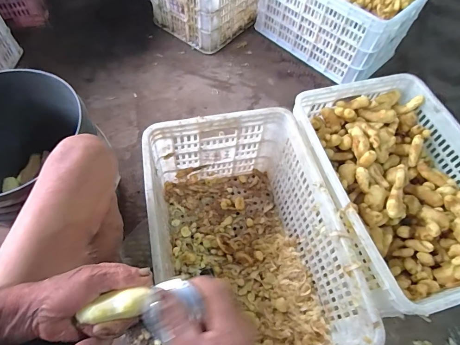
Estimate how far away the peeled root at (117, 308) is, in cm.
32.4
